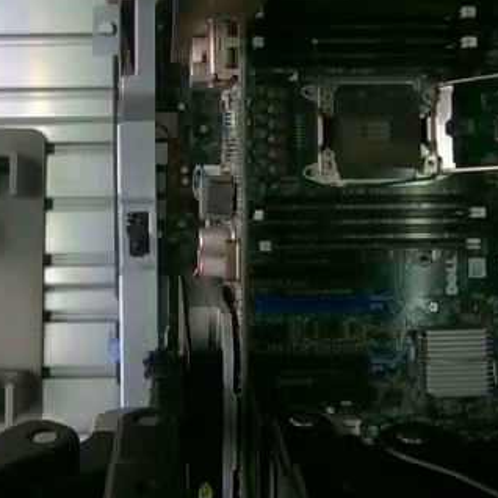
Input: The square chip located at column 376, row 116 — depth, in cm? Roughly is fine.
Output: 42
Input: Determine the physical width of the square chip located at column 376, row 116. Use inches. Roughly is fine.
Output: 2
